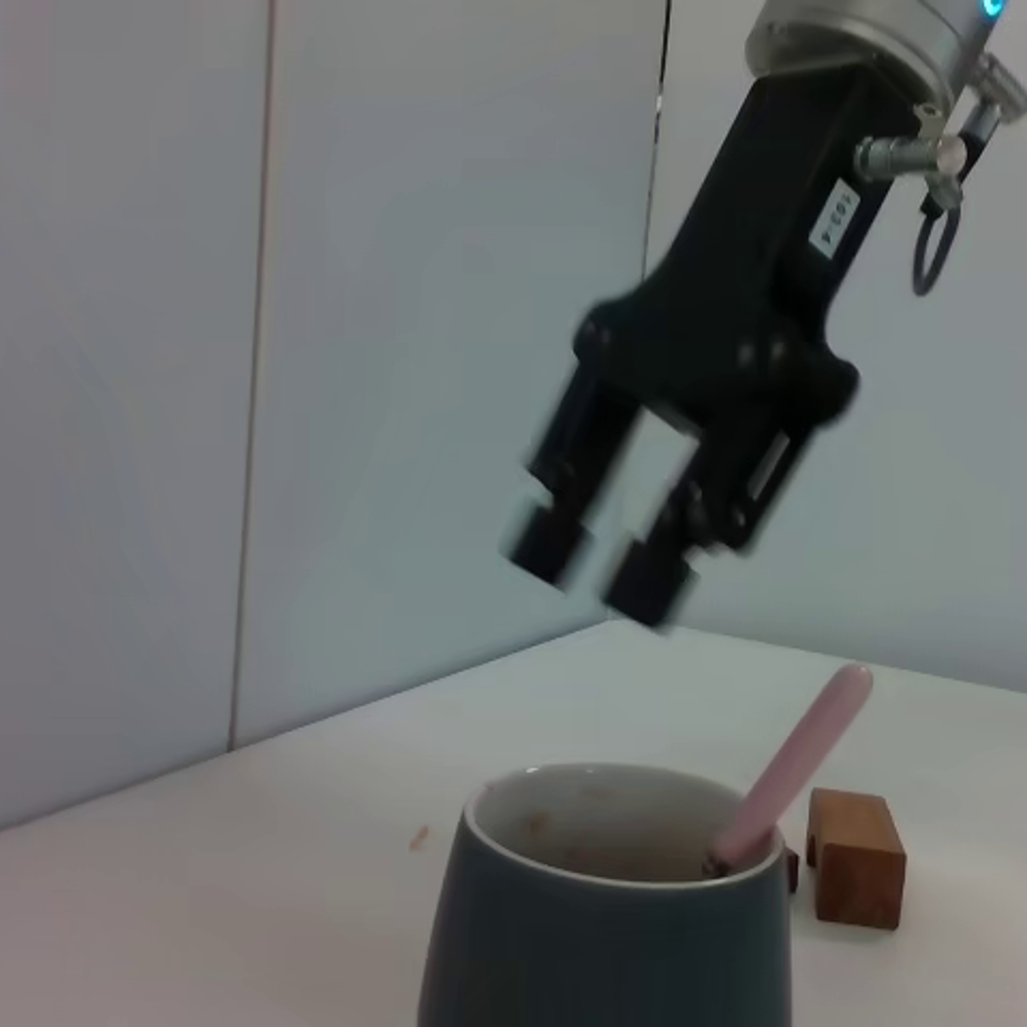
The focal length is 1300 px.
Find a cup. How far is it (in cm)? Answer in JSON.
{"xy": [612, 925], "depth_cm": 27.9}
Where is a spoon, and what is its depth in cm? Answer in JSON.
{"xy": [792, 767], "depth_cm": 33.5}
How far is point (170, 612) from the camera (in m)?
0.551
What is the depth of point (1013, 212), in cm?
82.5
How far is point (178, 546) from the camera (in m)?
0.550
